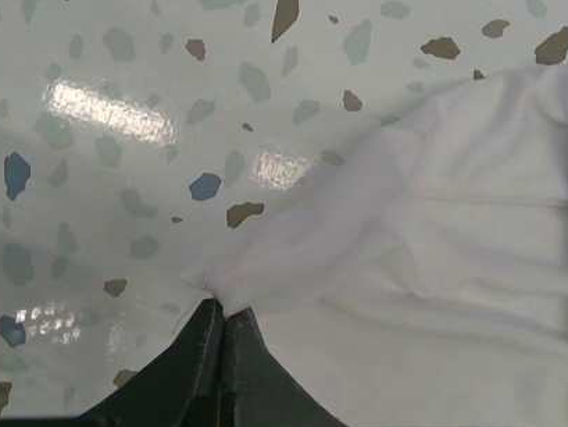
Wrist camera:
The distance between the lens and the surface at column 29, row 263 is 24.8 cm.
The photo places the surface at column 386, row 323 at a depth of 26.8 cm.
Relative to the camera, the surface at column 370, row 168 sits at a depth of 23.8 cm.
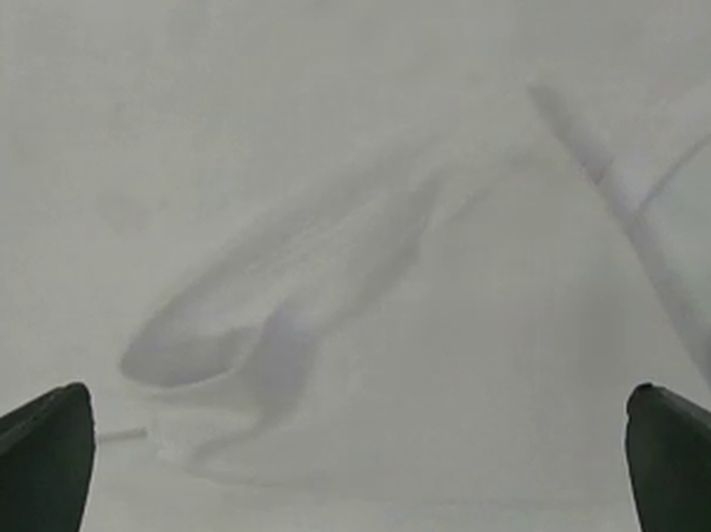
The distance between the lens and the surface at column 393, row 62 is 27.9 cm.
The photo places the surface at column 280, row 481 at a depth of 31.4 cm.
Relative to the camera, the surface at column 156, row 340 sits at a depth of 31.5 cm.
